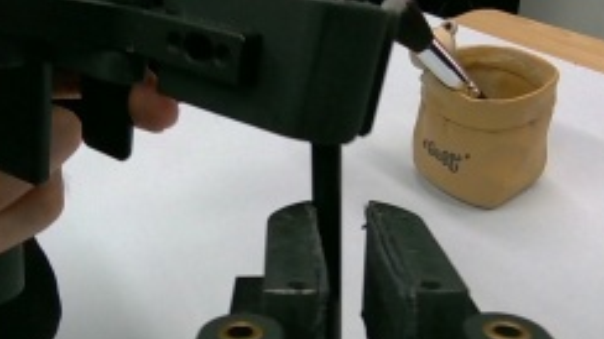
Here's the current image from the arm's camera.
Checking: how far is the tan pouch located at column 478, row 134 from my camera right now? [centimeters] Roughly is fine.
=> around 31 centimeters
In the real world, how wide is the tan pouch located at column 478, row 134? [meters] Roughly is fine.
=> around 0.08 meters
